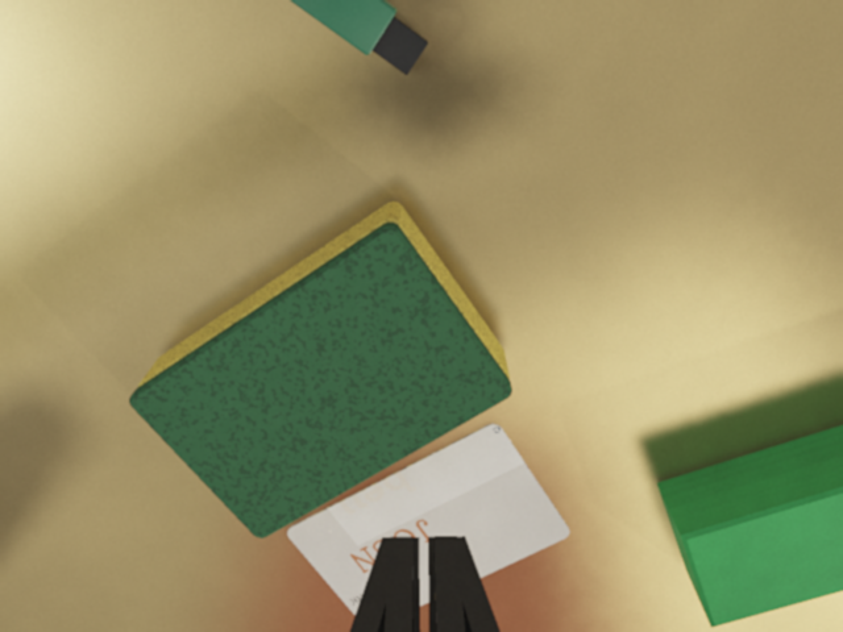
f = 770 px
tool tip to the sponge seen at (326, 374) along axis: 12.3 cm
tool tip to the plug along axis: 13.9 cm
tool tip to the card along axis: 15.1 cm
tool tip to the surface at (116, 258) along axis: 15.1 cm
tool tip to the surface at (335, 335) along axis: 12.3 cm
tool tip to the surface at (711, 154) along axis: 14.7 cm
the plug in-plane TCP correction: left: 1.3 cm, up: 6.0 cm
